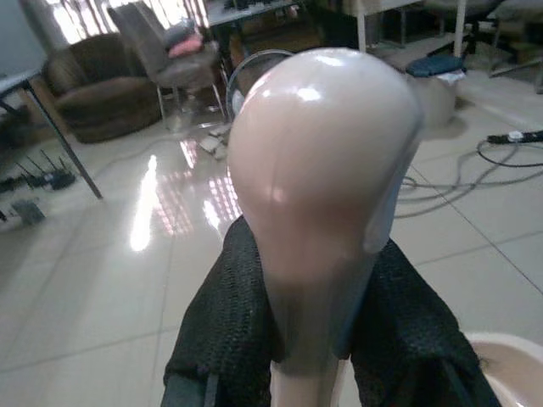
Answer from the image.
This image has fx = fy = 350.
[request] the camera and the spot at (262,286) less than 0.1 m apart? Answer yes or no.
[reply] Yes.
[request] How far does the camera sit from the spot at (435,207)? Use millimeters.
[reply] 1172 mm.
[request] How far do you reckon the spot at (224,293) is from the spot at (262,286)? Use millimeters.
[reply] 7 mm.
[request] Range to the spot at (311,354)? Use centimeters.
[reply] 7 cm.
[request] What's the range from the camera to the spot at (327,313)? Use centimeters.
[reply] 6 cm.
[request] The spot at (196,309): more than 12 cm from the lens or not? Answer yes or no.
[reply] No.
